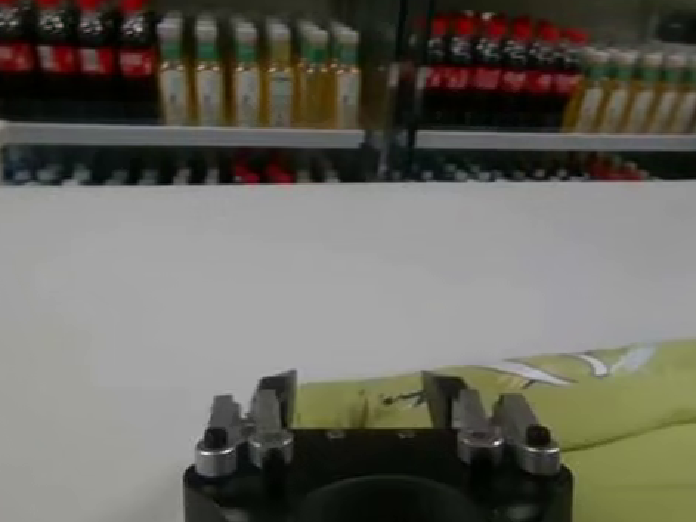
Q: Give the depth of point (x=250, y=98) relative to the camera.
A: As far as I can tell, point (x=250, y=98) is 100 centimetres from the camera.
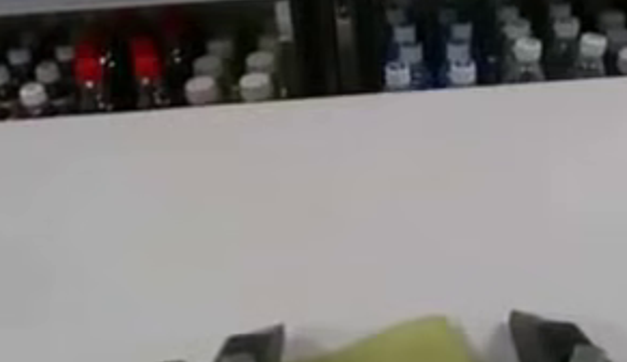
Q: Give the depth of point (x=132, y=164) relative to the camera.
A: As far as I can tell, point (x=132, y=164) is 31 centimetres from the camera.
